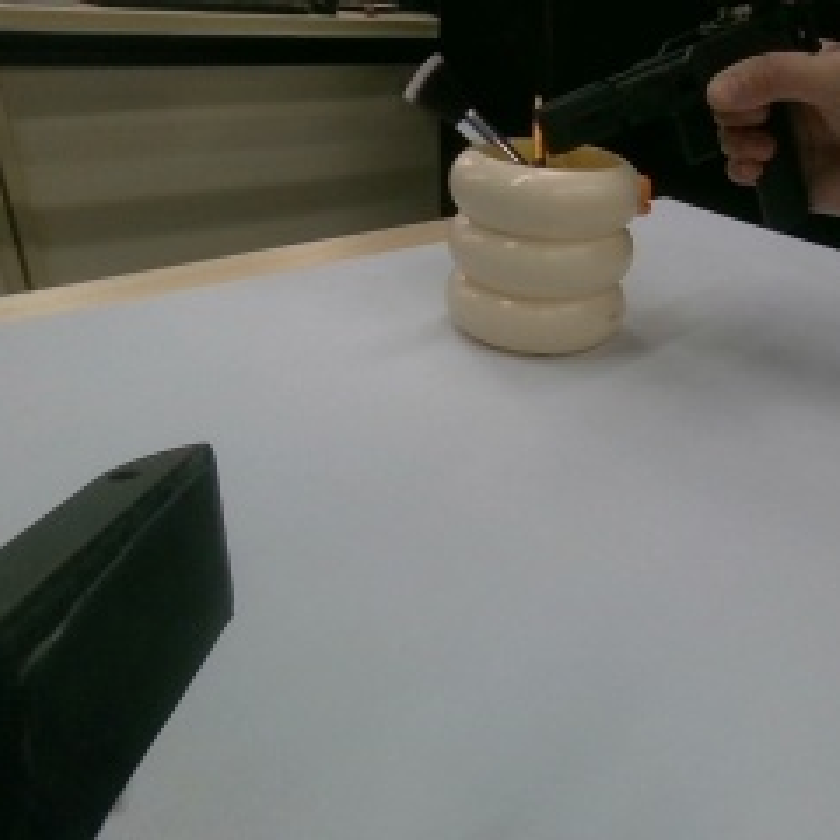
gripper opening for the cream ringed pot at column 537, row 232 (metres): 0.094
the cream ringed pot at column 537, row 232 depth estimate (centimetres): 37.5
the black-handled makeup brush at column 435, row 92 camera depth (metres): 0.380
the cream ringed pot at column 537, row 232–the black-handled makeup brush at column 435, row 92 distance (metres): 0.088
